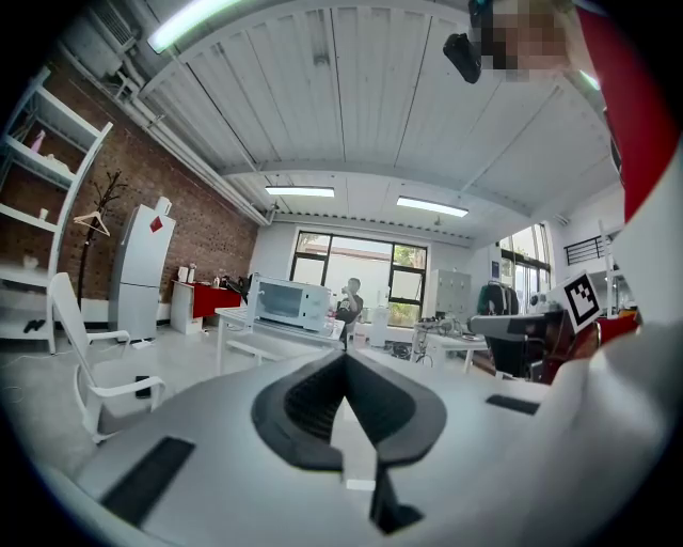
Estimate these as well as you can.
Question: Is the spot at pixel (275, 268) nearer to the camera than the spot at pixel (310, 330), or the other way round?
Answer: the spot at pixel (310, 330)

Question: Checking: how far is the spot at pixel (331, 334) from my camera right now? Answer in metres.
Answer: Estimated at 0.85 meters.

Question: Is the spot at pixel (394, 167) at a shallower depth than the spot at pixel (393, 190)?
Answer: Yes

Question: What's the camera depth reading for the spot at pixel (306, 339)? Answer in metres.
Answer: Maybe 0.77 meters.

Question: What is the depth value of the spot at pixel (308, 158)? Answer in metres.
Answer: I'd estimate 2.05 meters.

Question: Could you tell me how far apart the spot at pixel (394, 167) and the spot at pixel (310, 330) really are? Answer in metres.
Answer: About 2.32 meters, straight-line.

